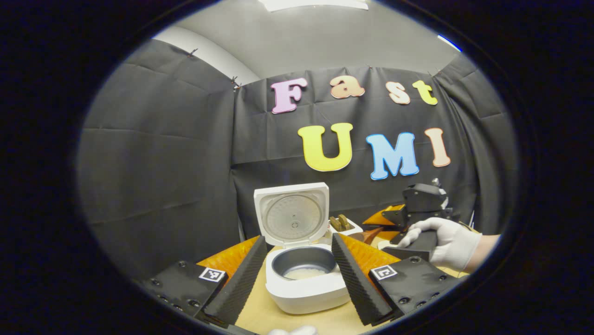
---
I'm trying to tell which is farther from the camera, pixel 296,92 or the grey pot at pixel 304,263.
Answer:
pixel 296,92
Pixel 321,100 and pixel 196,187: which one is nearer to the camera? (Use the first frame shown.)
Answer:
pixel 196,187
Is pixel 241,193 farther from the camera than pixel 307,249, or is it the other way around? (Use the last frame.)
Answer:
pixel 241,193
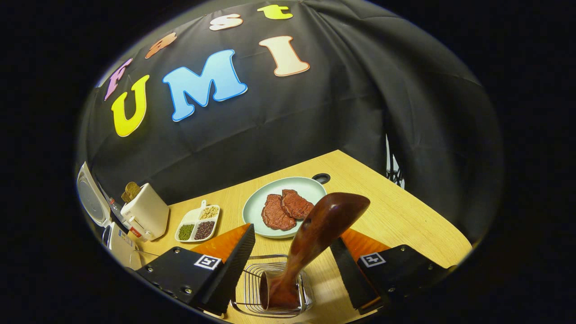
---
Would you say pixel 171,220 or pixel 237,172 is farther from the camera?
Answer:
pixel 237,172
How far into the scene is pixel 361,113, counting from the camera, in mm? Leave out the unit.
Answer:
556
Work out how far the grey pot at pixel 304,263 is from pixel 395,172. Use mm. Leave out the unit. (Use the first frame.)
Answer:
820
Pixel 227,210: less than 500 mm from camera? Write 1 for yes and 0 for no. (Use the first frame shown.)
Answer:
0
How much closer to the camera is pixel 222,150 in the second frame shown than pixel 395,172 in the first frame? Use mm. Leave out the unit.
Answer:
284
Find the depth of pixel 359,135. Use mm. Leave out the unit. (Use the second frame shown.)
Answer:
594
